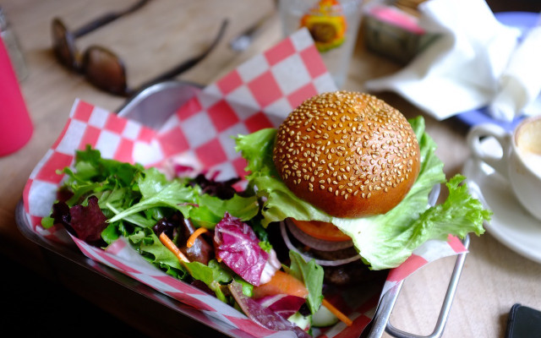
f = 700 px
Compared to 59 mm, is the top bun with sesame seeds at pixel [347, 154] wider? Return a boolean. True
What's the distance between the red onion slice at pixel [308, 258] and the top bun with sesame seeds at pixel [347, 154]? Around 96 mm.
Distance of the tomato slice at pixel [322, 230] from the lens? Around 527 mm.
